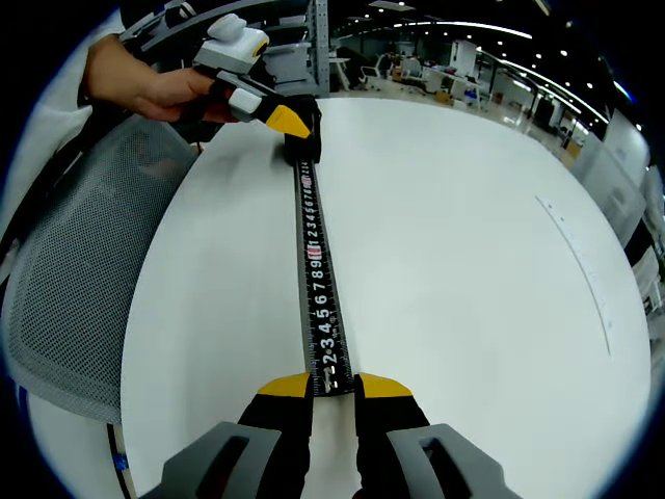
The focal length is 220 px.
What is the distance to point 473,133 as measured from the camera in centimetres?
37.1

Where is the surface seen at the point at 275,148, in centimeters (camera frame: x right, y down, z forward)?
(-9.4, -18.4, 30.6)

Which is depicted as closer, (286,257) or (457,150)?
(286,257)

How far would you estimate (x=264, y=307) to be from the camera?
0.152 meters

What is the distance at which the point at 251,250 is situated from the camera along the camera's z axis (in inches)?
7.07

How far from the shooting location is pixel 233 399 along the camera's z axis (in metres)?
0.116

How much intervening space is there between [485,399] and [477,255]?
12.5 cm

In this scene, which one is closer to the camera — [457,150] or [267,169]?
[267,169]

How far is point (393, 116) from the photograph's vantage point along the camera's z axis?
39.0 centimetres

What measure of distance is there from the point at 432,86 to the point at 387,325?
469.1cm

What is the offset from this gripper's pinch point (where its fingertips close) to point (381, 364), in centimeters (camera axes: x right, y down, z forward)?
(2.6, 0.3, 0.4)

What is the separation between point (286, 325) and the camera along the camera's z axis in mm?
145

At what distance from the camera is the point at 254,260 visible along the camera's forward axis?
6.85 inches

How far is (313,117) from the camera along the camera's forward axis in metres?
0.232

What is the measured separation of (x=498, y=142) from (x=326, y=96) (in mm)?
884

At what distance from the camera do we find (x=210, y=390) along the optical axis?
0.118 m

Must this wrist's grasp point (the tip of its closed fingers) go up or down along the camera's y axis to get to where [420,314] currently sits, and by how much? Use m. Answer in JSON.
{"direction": "up", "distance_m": 0.026}

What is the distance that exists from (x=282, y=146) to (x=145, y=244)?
253 mm

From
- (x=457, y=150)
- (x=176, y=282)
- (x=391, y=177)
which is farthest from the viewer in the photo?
(x=457, y=150)

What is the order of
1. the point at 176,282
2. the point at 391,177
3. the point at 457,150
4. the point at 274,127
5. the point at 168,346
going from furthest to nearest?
the point at 457,150, the point at 391,177, the point at 274,127, the point at 176,282, the point at 168,346

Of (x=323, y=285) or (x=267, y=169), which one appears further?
(x=267, y=169)

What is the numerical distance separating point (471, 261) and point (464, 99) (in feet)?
15.443

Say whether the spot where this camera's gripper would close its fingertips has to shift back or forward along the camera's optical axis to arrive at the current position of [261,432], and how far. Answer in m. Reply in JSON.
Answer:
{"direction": "back", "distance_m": 0.074}

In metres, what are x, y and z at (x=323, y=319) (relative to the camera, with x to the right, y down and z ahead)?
(-0.008, 0.037, 0.142)

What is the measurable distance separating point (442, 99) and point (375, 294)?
4.458m

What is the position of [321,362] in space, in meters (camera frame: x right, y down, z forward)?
(-0.008, 0.058, 0.121)

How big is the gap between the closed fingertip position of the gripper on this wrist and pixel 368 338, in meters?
0.026
